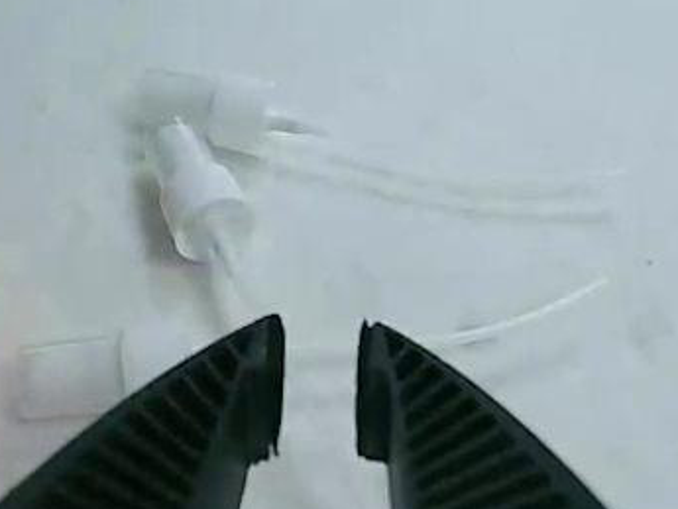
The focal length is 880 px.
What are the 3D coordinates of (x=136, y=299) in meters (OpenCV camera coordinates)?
(-0.055, 0.012, 0.239)

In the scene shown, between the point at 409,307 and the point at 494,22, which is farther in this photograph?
the point at 494,22

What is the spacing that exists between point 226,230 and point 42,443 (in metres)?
0.073

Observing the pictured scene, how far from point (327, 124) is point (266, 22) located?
0.178ft

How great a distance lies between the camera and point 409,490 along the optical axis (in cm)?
10.3

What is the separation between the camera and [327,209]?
0.860ft

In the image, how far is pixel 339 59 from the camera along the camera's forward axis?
0.302 m

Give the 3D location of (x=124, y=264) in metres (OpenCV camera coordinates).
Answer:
(-0.059, 0.003, 0.245)

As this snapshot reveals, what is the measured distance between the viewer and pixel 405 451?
11.0cm

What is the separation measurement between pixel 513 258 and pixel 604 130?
66mm

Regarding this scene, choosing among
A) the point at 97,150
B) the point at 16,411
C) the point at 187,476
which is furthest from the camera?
the point at 97,150

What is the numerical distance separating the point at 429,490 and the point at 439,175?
0.180 m

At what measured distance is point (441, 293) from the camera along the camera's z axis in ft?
0.810

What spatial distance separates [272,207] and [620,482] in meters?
0.120

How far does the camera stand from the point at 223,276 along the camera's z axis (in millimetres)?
245

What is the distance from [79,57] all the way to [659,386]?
8.14 inches

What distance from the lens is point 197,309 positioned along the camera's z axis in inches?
9.37

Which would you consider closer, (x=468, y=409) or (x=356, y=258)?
(x=468, y=409)

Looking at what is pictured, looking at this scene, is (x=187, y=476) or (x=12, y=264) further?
(x=12, y=264)

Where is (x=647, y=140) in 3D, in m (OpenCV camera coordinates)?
(0.101, -0.037, 0.289)

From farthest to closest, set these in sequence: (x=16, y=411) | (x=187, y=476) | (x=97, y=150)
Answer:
(x=97, y=150), (x=16, y=411), (x=187, y=476)

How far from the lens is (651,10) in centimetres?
33.1

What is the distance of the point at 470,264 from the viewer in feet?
0.833
